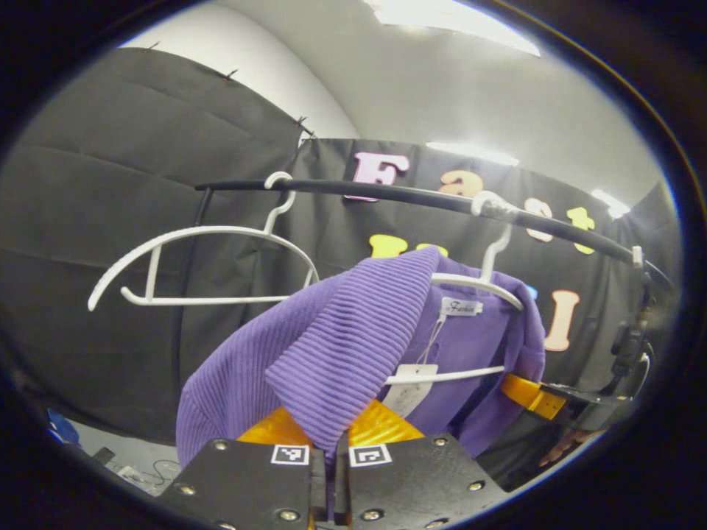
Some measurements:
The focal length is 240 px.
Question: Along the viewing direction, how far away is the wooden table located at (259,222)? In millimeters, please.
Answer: I can't see the wooden table here.

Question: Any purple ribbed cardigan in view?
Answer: yes

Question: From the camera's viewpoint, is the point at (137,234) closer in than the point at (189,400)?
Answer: no

